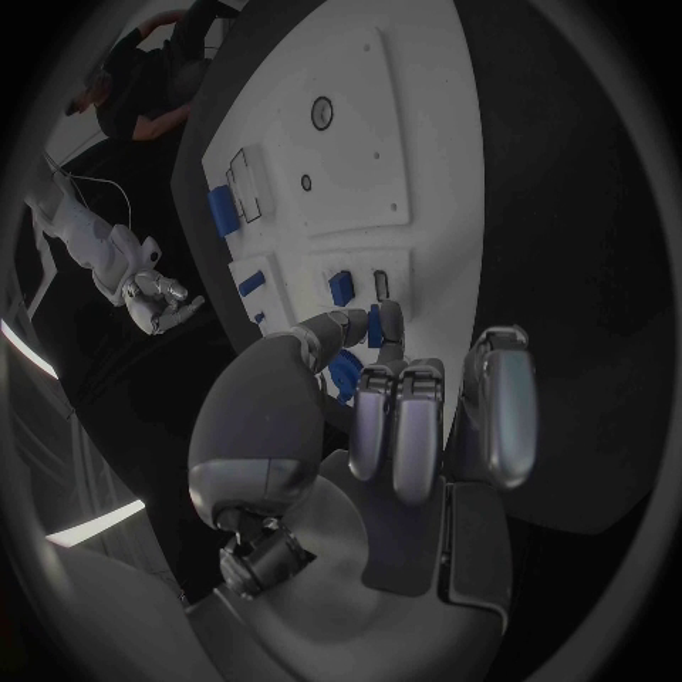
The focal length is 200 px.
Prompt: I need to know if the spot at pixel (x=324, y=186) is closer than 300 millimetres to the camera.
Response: yes

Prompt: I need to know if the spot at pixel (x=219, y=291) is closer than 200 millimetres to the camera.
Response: no

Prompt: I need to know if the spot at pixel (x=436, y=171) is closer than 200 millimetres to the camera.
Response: yes

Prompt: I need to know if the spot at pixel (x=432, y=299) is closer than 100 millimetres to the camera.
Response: no

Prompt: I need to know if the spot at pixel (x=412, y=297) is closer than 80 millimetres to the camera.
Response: no

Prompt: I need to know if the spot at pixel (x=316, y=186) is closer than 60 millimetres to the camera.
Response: no

